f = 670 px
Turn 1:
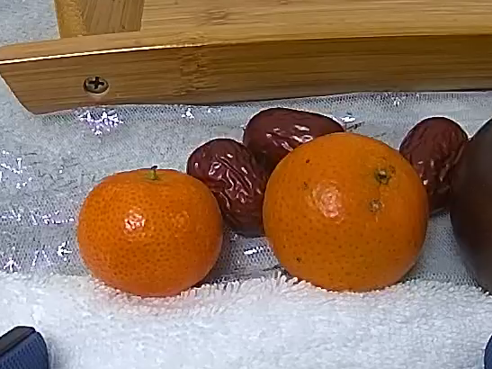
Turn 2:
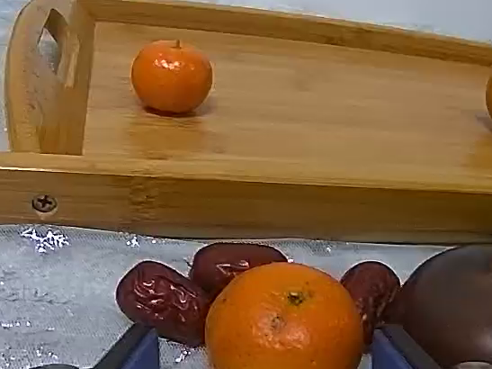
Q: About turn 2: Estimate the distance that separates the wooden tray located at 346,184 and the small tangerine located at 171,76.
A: 104 millimeters or so.
